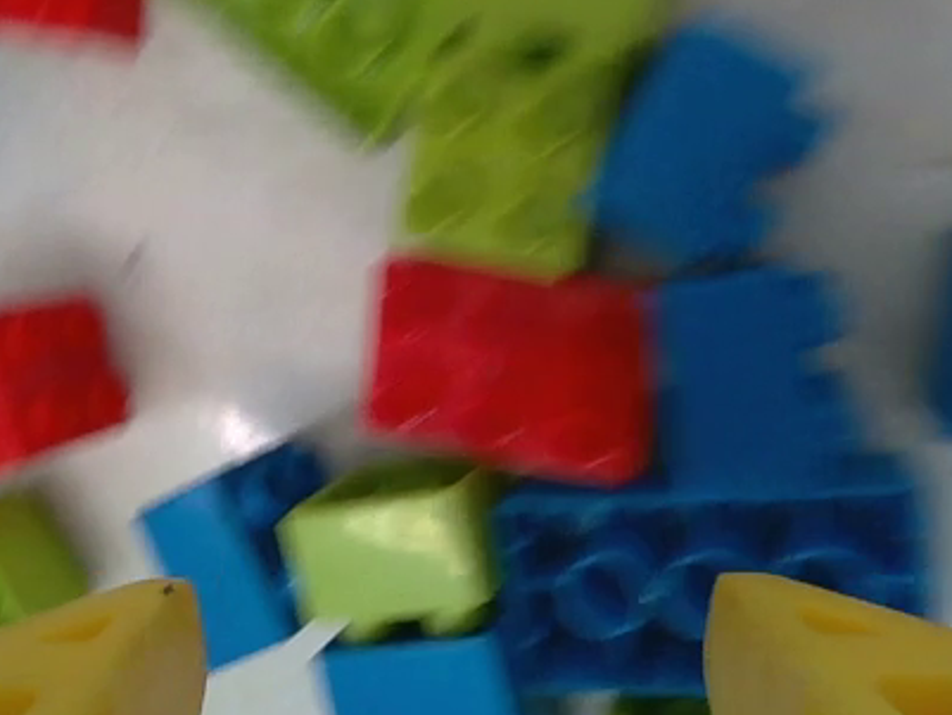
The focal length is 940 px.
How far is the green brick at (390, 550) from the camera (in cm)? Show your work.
Actual size ≈ 3.5 cm
Opposite edges: (285, 560), (488, 542)
Size in the image = √((488 − 285)² + (560 − 542)²) = 204 px
Distance = focal length × actual size / size in the image = 940 × 3.5 / 204 = 16.1 cm
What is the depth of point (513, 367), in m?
0.153
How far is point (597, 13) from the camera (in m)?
0.133
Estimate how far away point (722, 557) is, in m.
0.142
